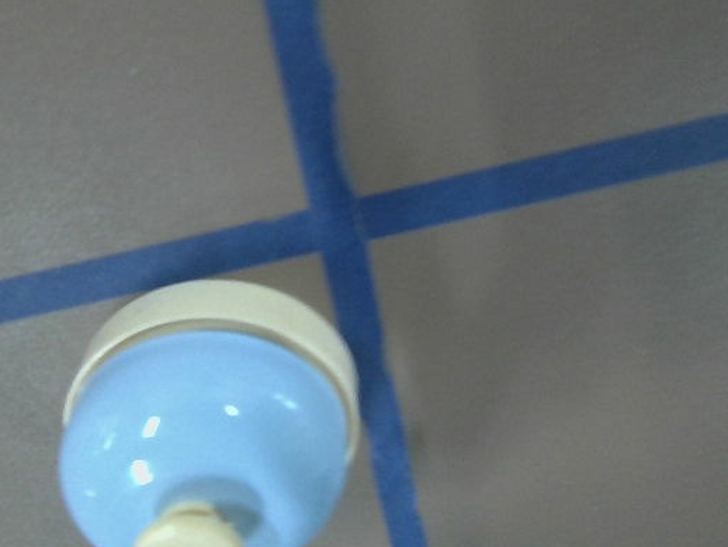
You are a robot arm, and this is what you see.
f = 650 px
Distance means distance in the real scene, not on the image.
need distance pixel (481, 457) to pixel (425, 197)
Reply in plain English.
Taking depth into account, pixel (481, 457) and pixel (425, 197) are 0.079 m apart.
the depth at pixel (28, 360)? Reply in plain English.
From the lens, pixel (28, 360) is about 0.168 m away.
What depth does the camera see pixel (671, 69) at? Reply in plain English.
Pixel (671, 69) has a depth from the camera of 0.149 m.
From where this photo was taken, how far away is pixel (425, 197)? Reply in plain English.
From the viewpoint of this photo, pixel (425, 197) is 0.156 m away.
depth of pixel (481, 457)
Reply in plain English.
Along the camera's viewing axis, pixel (481, 457) is 0.187 m out.
What distance separates pixel (586, 14) from the camera? Reply in plain English.
From where the picture was taken, pixel (586, 14) is about 0.142 m away.
